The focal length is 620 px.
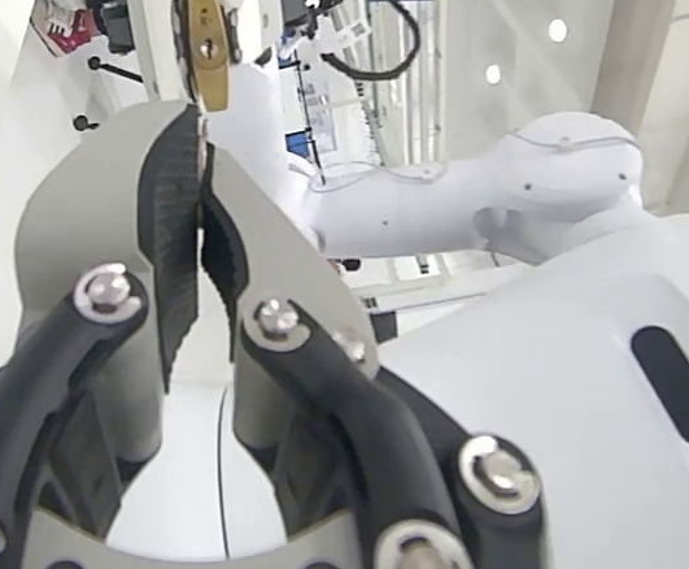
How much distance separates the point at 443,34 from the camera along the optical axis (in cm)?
541.9

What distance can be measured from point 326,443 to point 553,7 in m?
5.556

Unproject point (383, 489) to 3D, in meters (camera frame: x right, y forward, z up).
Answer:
(0.004, 0.075, -0.022)

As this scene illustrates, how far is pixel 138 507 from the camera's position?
0.385 m

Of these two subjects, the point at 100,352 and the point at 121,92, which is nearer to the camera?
the point at 100,352

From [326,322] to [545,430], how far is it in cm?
33.0

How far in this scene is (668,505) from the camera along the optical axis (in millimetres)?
363

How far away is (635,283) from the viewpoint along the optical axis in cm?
42.2

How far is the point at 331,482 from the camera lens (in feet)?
0.275

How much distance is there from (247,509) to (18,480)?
13.52 inches

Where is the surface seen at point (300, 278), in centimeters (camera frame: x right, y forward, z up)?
(-0.7, 10.1, 0.1)

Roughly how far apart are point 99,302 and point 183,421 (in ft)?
1.189

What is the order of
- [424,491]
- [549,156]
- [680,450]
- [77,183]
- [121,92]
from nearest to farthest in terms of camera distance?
[424,491]
[77,183]
[680,450]
[549,156]
[121,92]

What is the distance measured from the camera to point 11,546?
6.3cm

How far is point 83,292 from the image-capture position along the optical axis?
0.280 ft

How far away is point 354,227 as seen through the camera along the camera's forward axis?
62.2 cm

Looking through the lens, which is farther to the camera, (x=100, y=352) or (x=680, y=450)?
(x=680, y=450)

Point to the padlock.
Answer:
[205,44]
